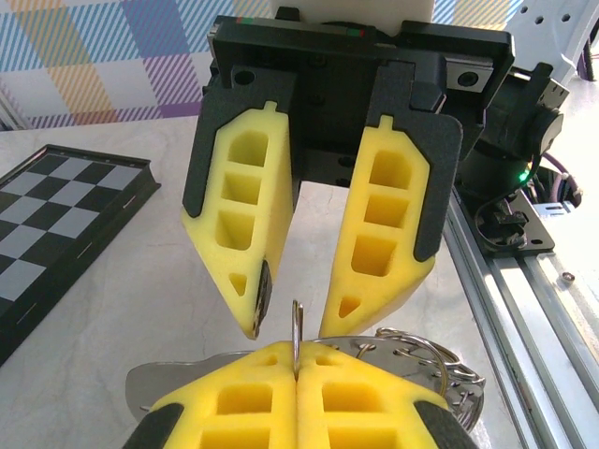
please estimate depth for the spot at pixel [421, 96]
10.2 cm
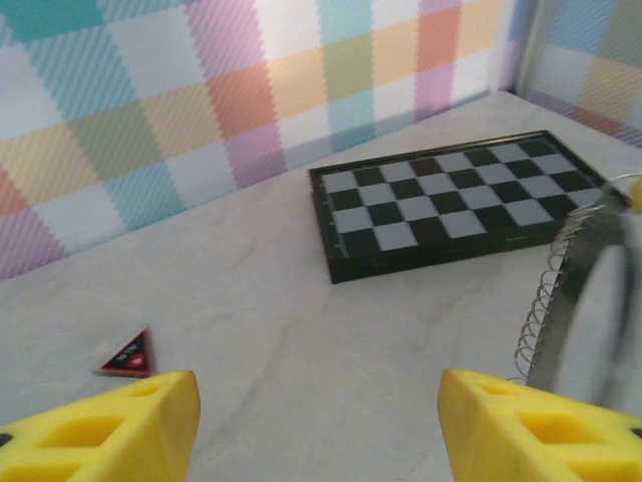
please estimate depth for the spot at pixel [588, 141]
61.2 cm
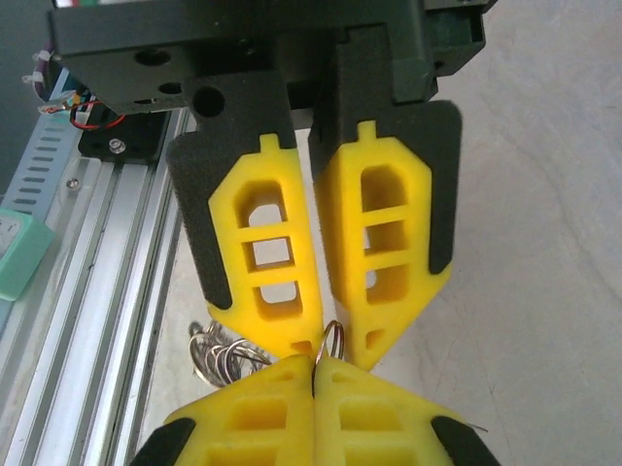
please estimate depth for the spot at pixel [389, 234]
9.6 cm
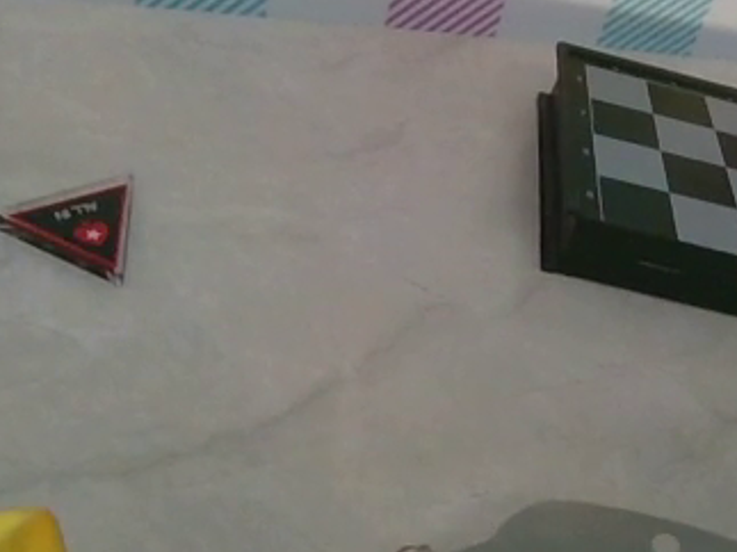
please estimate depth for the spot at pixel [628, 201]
45.9 cm
